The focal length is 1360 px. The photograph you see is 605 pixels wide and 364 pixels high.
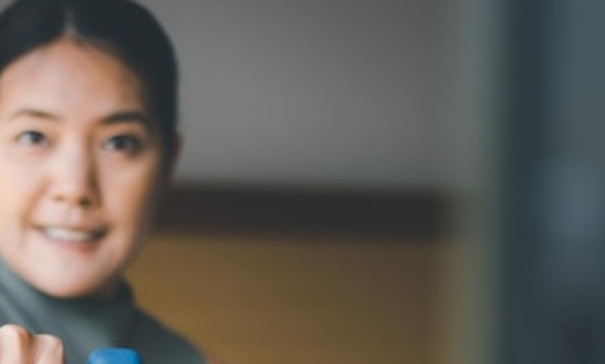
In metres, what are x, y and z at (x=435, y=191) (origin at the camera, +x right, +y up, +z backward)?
(0.20, -0.01, -2.01)

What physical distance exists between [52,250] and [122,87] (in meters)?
0.11

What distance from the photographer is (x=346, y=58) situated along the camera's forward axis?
192 centimetres

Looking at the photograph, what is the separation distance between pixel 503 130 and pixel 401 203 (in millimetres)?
1691

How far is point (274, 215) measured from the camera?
6.38ft

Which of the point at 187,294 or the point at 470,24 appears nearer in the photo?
the point at 470,24

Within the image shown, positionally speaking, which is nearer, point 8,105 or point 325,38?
point 8,105

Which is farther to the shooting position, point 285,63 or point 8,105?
point 285,63

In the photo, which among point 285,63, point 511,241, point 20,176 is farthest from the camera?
point 285,63

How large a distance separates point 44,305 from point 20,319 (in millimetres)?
18

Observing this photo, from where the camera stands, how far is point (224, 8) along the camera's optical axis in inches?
68.8

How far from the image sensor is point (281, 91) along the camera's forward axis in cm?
189

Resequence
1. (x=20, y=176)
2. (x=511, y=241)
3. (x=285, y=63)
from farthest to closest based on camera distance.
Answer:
(x=285, y=63), (x=20, y=176), (x=511, y=241)

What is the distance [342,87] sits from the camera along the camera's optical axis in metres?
1.93

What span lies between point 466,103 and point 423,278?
1.76m

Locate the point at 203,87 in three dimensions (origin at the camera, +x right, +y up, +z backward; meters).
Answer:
(-0.13, 0.13, -1.83)

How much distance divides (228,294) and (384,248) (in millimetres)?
250

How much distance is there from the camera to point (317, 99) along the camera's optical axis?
6.31 feet

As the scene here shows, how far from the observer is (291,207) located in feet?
6.40

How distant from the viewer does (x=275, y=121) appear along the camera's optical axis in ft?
6.24

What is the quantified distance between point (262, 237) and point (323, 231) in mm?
91

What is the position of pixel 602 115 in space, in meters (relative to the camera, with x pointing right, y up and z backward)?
(0.07, 0.02, -0.31)

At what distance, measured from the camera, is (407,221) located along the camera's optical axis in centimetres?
203
